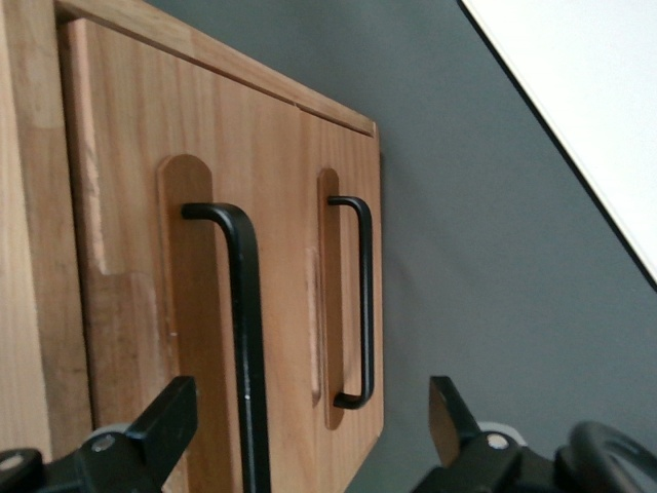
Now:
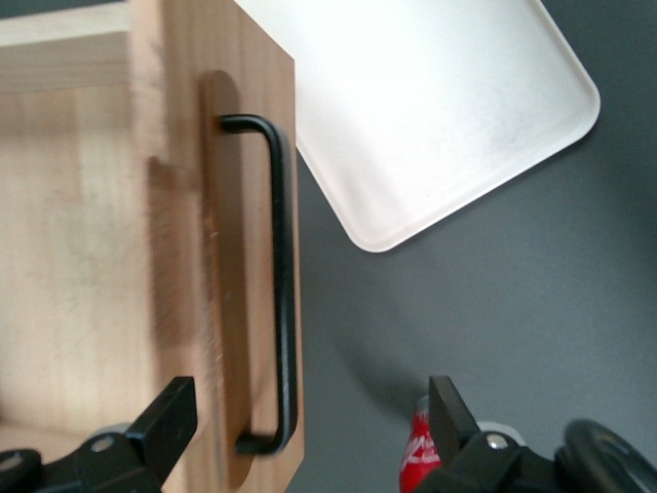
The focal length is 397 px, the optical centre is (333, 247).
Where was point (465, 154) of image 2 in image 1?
out of view
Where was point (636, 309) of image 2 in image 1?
out of view
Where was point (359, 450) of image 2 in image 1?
out of view
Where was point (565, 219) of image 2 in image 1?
out of view
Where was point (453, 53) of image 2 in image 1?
out of view
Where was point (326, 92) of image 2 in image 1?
[630, 95]
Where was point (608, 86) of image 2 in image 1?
out of view
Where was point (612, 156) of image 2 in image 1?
out of view
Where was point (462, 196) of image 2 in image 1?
out of view
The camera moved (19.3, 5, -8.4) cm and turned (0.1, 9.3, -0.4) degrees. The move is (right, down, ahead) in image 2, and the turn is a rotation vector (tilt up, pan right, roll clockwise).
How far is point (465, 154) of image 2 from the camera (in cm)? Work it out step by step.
Match in image 1: out of view, so can't triangulate
Estimated depth ≈ 39.9 cm
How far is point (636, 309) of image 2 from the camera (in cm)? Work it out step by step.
Match in image 1: out of view, so can't triangulate
Estimated depth ≈ 37.1 cm
